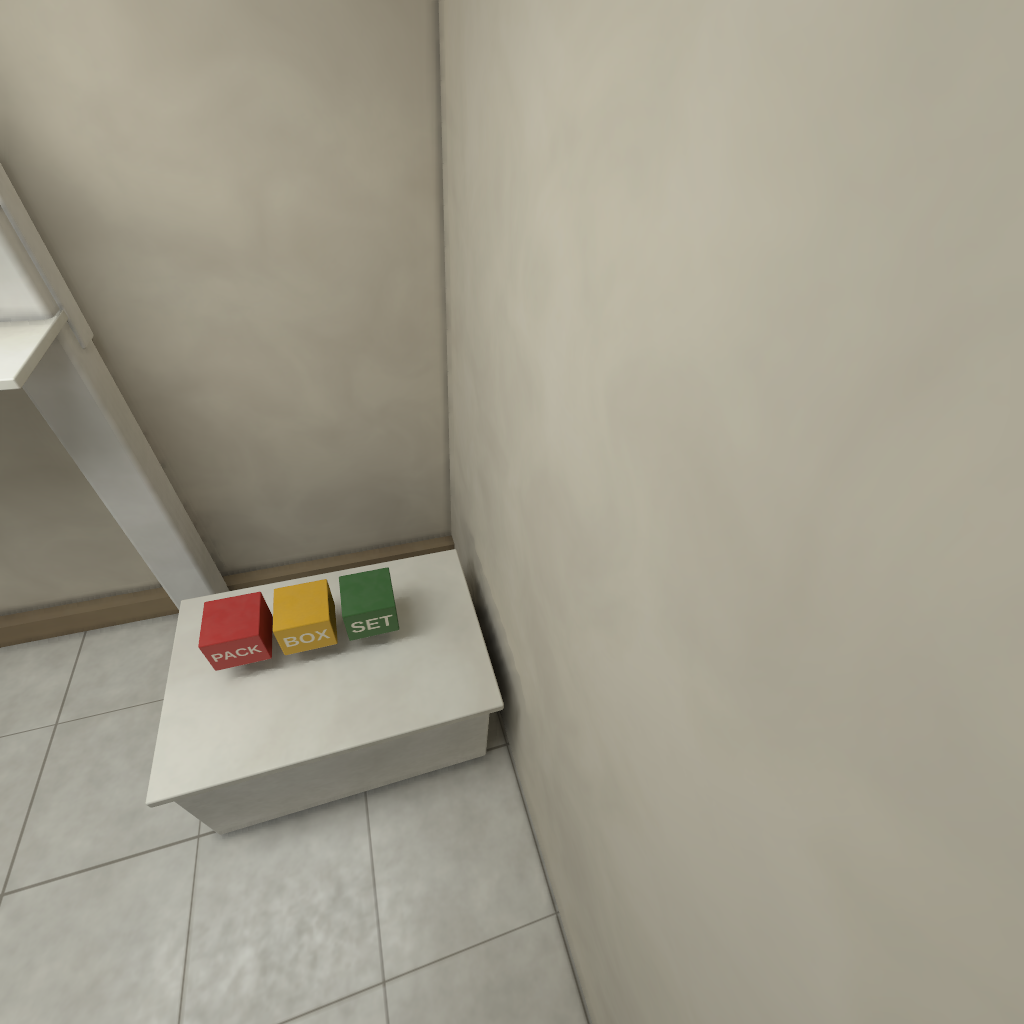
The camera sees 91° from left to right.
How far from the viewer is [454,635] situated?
1952mm

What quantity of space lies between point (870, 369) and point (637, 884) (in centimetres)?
109.8

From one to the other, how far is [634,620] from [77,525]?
242.1 centimetres

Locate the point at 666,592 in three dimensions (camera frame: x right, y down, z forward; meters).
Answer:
(0.229, 0.120, 0.739)

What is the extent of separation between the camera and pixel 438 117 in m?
1.533

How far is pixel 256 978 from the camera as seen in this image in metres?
1.619

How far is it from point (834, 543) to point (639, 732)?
593 mm

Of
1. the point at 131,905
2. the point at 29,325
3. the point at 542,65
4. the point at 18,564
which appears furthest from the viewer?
the point at 18,564

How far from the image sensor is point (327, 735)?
1654 mm

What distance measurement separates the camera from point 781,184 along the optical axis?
44.2cm

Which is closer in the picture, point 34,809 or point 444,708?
point 444,708

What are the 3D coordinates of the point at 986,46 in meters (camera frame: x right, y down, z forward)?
(0.282, -0.277, 0.296)

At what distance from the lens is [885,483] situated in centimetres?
39.7

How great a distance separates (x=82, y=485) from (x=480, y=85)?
2060 mm

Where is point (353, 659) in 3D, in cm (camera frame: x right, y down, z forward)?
(-58.9, 54.8, 185.1)

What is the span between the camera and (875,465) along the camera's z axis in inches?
15.86

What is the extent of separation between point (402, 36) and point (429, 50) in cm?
7.8

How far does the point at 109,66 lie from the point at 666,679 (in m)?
1.941

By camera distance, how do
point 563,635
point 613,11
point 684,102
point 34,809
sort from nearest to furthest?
point 684,102, point 613,11, point 563,635, point 34,809

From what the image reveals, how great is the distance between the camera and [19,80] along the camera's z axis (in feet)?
4.051

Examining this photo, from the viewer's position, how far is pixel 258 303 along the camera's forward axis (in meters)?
1.740

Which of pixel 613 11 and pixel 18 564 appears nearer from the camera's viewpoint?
pixel 613 11

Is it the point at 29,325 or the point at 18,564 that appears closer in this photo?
the point at 29,325
